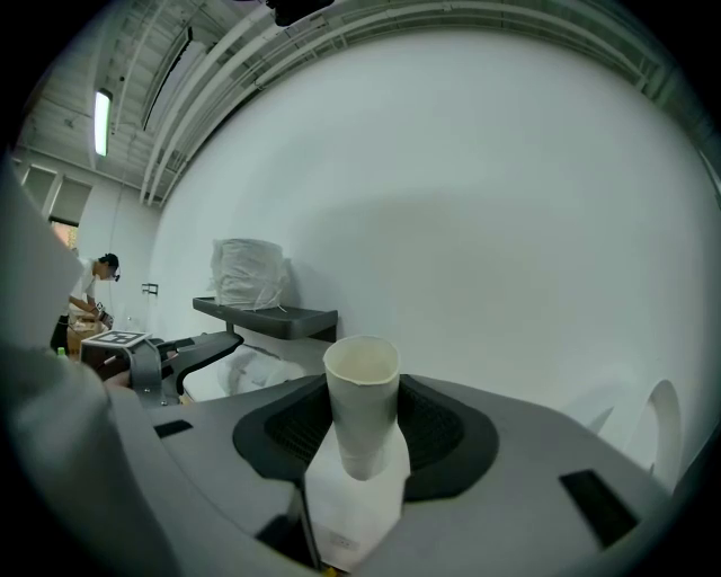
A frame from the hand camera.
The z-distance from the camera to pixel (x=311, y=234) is 28 centimetres.
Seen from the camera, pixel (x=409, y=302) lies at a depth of 21 centimetres.
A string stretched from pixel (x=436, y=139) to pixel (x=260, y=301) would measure 37 centimetres.
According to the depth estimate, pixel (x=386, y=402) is 9 centimetres from the camera.
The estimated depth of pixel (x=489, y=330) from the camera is 17 centimetres.
